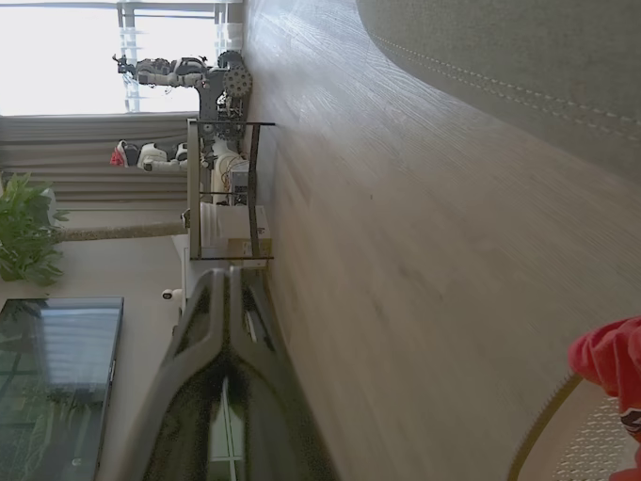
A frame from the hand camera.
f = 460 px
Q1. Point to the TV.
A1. (38, 392)

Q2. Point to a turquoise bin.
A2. I can't tell, because I don't see any turquoise bin.

